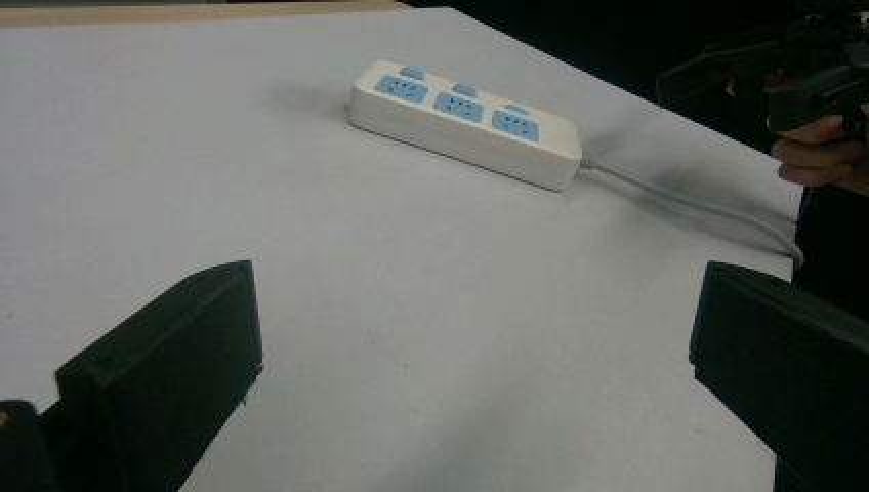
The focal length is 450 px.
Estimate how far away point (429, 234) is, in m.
0.248
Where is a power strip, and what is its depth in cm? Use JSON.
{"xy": [423, 109], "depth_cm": 29.7}
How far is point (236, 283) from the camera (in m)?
0.078
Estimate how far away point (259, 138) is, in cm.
27.6
